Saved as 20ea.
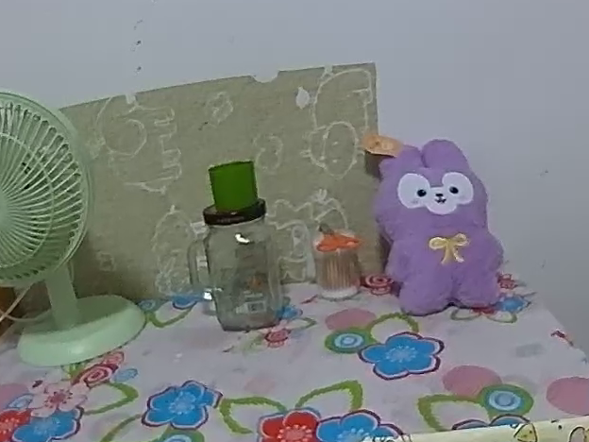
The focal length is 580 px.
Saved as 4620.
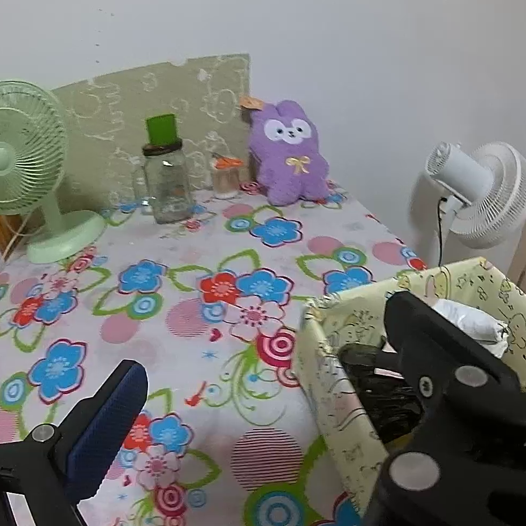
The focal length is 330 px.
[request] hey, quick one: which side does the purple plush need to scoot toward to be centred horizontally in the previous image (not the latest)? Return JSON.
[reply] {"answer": "left"}
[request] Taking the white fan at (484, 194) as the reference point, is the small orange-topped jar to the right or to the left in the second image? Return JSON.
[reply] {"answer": "left"}
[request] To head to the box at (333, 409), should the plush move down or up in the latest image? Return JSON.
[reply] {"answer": "down"}
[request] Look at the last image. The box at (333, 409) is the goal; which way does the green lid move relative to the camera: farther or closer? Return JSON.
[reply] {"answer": "closer"}
